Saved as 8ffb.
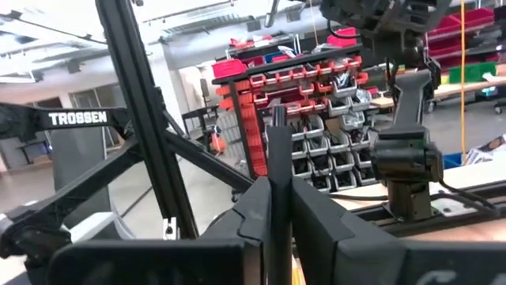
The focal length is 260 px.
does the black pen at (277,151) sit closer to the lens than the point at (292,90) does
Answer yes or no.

yes

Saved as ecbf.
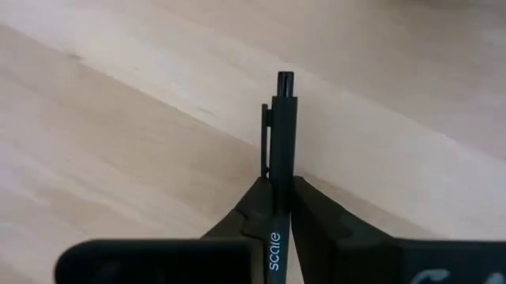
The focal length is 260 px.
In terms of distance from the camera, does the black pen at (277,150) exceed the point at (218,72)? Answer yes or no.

no

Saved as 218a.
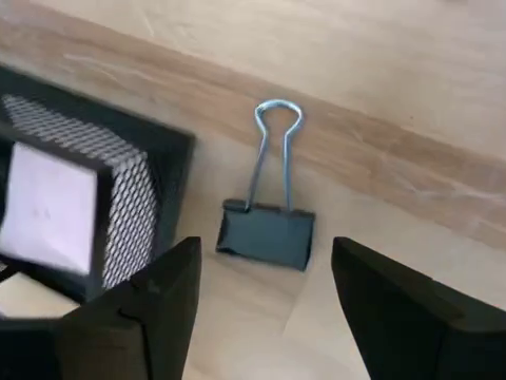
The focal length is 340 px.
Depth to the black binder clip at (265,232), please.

about 0.12m

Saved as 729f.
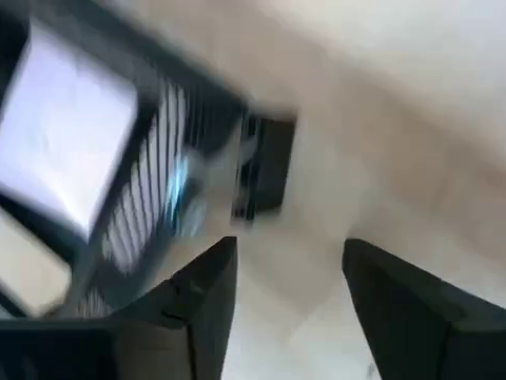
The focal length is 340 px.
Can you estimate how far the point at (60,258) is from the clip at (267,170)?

about 0.10m

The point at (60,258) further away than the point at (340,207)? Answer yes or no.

yes

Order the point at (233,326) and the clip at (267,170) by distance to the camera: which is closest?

the clip at (267,170)

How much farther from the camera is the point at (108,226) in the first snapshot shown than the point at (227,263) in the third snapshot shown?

0.74m

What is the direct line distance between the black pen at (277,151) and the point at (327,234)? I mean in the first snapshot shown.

about 0.04m

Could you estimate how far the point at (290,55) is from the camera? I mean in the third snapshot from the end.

about 0.13m

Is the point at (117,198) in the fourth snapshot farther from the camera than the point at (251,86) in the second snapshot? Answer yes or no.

no

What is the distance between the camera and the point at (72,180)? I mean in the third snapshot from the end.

about 0.15m

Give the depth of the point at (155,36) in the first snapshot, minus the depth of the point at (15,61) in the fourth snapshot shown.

4.24m

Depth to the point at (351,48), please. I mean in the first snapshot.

about 1.89m

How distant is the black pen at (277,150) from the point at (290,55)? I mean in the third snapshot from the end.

about 0.06m

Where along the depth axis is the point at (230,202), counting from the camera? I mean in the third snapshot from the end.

about 0.14m

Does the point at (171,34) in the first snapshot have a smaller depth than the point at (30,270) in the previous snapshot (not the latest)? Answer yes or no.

no

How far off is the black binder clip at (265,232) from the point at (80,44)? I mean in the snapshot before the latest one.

about 0.10m

